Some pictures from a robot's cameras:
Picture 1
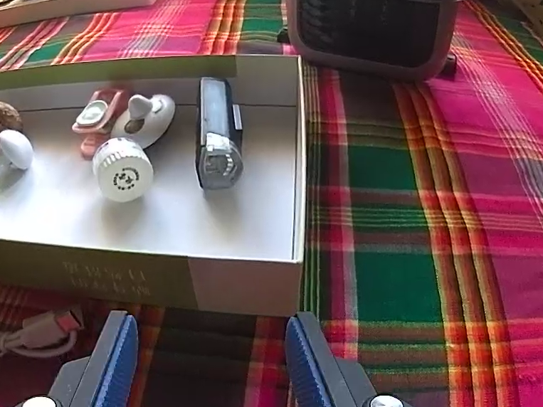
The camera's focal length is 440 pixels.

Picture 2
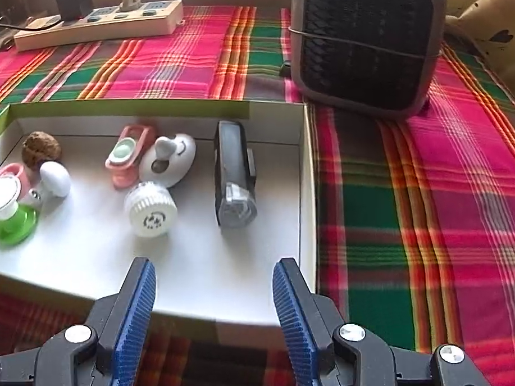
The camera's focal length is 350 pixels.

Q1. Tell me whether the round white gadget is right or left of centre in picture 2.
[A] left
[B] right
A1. A

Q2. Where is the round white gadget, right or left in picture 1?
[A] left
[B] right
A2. A

